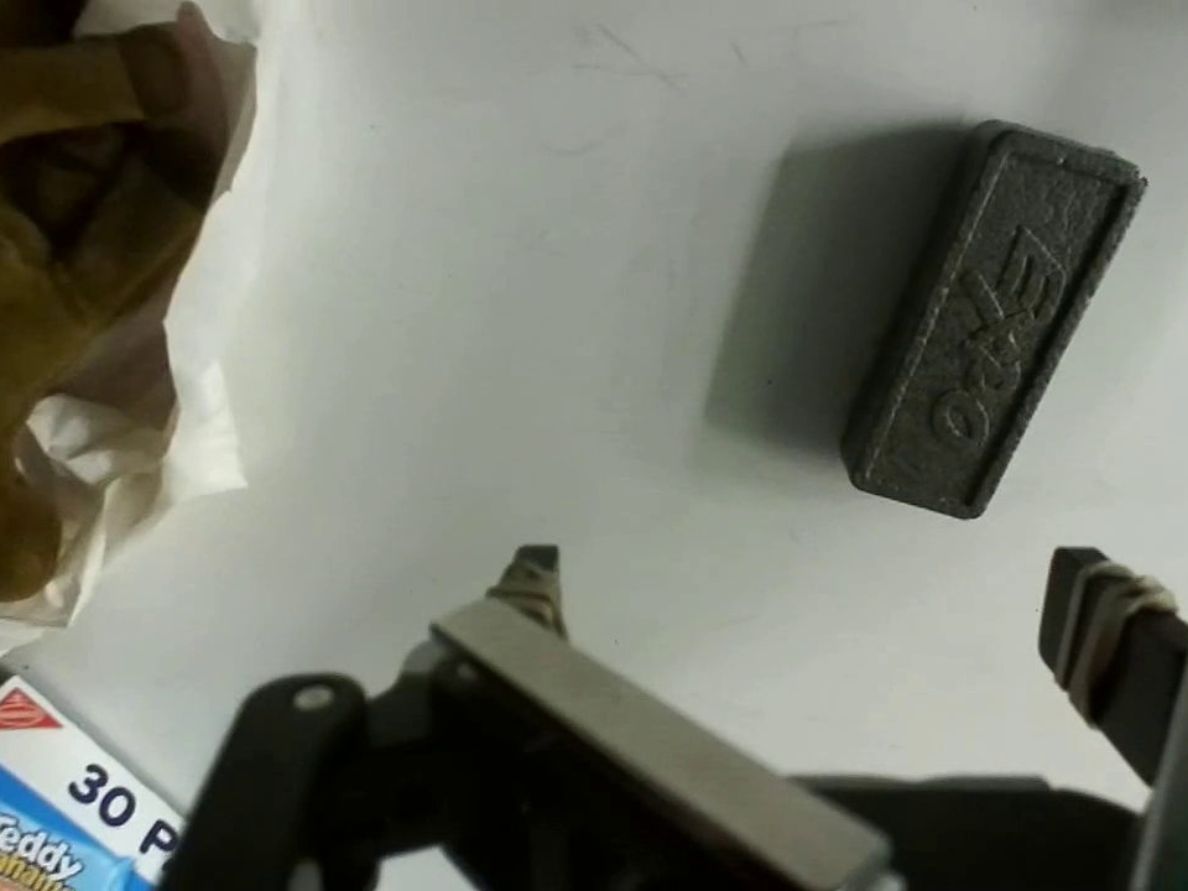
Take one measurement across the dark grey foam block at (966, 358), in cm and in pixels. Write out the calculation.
Actual size ≈ 12.5 cm
Endpoints: (899, 499), (1069, 142)
Size in pixels = √((1069 - 899)² + (499 - 142)²) = 395 px
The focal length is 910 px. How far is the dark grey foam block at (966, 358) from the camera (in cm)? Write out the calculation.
Depth = focal length · actual size / size in pixels = 910 · 12.5 / 395 = 28.8 cm
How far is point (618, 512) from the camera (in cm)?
37.4
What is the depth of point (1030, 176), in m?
0.28
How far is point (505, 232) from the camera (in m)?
0.33
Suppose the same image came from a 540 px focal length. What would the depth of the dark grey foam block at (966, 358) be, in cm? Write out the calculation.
Depth = focal length · actual size / size in pixels = 540 · 12.5 / 395 = 17.1 cm
